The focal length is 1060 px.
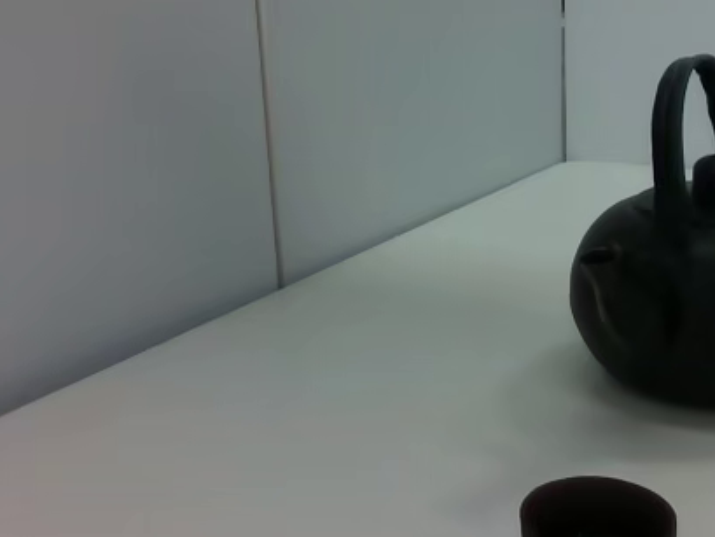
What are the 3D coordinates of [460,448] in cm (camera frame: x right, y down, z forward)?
(4.5, 7.9, 47.2)

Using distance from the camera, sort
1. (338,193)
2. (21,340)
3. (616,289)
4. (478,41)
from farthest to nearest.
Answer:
1. (478,41)
2. (338,193)
3. (21,340)
4. (616,289)

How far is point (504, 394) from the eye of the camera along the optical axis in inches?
20.53

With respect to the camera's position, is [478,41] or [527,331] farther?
[478,41]

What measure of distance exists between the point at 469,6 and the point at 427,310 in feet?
0.996

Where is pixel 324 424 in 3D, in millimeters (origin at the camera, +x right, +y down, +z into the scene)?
(-15, 73, 504)

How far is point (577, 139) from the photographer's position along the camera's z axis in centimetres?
99.5

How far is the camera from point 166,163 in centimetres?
60.8

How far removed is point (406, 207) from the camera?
80.3cm

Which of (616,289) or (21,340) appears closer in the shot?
(616,289)

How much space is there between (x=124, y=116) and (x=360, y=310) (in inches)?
7.19

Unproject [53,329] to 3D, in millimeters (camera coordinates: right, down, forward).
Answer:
(-158, 32, 565)

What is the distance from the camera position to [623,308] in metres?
0.452

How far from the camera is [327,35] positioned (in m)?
0.699

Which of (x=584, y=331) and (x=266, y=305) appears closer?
(x=584, y=331)

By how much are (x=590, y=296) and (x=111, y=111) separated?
269mm

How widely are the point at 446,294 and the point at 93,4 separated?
0.888 feet

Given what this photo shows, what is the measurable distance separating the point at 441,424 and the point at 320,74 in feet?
0.964

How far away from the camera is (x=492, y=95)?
87.9 cm

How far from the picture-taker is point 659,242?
0.470 meters

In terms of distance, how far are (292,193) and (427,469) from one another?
0.935 feet

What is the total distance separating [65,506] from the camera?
450mm

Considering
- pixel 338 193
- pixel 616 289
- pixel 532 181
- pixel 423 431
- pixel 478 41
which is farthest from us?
pixel 532 181
